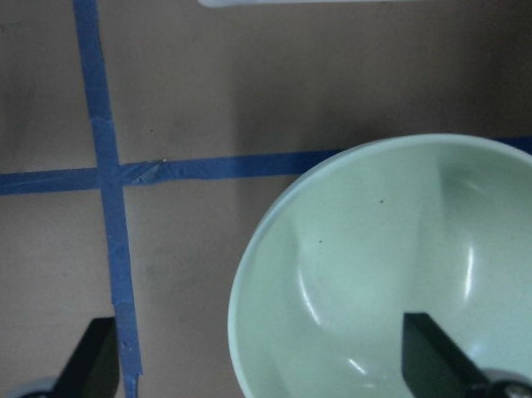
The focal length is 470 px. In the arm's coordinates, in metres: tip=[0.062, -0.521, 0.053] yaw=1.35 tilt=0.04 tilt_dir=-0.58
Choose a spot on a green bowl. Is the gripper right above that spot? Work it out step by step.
Green bowl: at (419, 222)
Where the gripper would land: (254, 303)
Offset right in the picture ≈ 0.074 m
Offset up in the picture ≈ 0.021 m
Picture right, in the arm's axes = (cos(yaw), sin(yaw)) = (cos(1.35), sin(1.35)) = (0.219, 0.976)
Picture up, in the arm's axes = (-sin(yaw), cos(yaw)) = (-0.976, 0.219)
Move = offset right * picture right + offset up * picture up = 0.074 * (0.219, 0.976) + 0.021 * (-0.976, 0.219) = (-0.004, 0.077) m
Target = tip + move = (0.062, -0.521) + (-0.004, 0.077) = (0.058, -0.444) m
Distance to move = sqrt((-0.004)^2 + 0.077^2) = 0.077 m
Lined up (within 0.02 m)? 0.077 >= 0.02, so no
